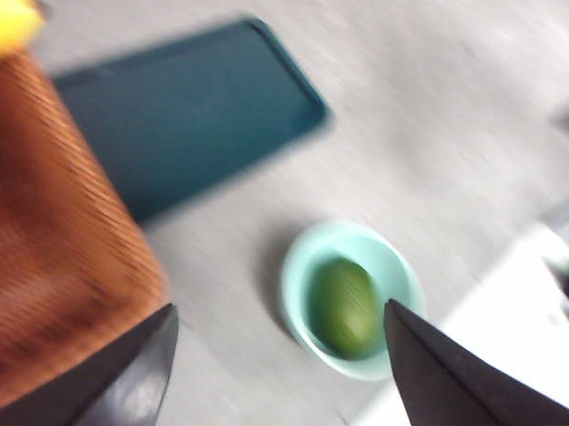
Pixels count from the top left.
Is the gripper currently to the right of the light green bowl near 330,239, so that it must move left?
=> No.
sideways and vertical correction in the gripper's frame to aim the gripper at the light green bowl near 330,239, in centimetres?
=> You'd move 4.2 cm to the right and 8.7 cm down.
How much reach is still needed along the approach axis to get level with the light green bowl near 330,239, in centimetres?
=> 24.6 cm ahead.
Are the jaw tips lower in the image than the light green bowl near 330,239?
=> Yes.
